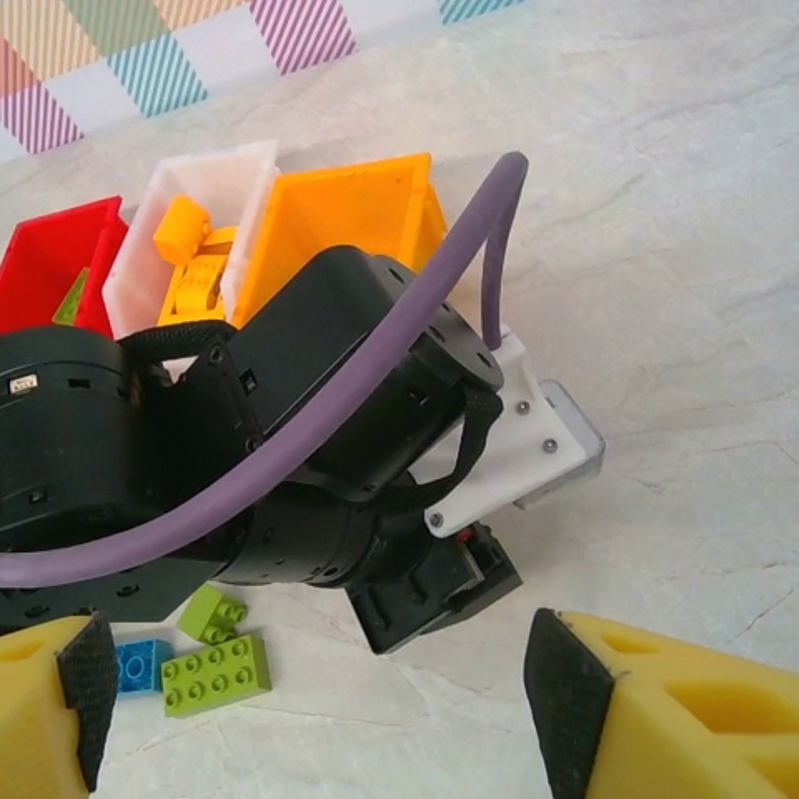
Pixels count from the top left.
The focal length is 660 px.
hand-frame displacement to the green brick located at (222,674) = Left 5 cm; down 25 cm; forward 21 cm.
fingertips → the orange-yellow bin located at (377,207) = 43 cm.
